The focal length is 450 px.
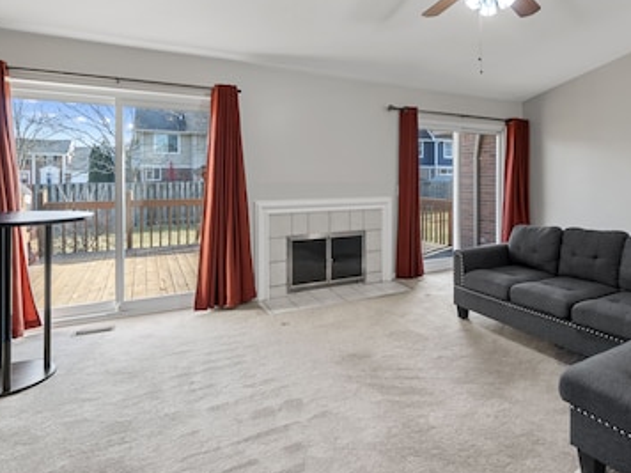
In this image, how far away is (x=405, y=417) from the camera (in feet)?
7.87

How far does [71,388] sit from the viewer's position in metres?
3.05

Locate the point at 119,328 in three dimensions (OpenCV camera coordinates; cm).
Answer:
(-150, 70, 407)

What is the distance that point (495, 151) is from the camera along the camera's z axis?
232 inches

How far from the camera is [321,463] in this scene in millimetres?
2112

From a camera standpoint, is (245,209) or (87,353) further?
(245,209)

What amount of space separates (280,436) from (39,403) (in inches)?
56.3

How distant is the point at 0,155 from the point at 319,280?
2876 millimetres

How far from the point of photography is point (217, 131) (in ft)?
13.9

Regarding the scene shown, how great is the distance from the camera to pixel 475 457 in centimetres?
202

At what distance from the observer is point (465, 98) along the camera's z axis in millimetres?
5401

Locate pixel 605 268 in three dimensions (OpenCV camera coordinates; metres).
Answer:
(2.21, 0.25, 3.07)

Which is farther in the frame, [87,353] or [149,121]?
[149,121]

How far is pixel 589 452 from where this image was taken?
174cm

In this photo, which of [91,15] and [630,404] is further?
[91,15]

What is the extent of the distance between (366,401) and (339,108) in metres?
3.19

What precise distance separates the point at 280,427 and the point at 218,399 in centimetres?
50

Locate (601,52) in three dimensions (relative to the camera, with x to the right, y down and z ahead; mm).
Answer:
(3154, -2022, 4198)

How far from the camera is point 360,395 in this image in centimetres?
266

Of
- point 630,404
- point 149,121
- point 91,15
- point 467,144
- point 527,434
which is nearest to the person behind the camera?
point 630,404

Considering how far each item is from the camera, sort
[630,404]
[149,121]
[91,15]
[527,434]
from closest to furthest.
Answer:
[630,404]
[527,434]
[91,15]
[149,121]

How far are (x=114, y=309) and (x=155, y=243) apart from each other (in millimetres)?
635

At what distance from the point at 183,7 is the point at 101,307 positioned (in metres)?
2.64
